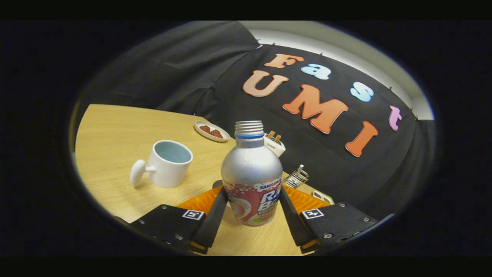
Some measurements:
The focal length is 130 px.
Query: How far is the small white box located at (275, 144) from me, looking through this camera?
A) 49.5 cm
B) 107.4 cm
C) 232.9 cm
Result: A) 49.5 cm
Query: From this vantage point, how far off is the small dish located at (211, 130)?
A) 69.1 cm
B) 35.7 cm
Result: A) 69.1 cm
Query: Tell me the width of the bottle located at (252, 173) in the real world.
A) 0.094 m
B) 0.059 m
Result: B) 0.059 m
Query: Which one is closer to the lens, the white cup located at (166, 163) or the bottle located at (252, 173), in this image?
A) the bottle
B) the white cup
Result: A) the bottle
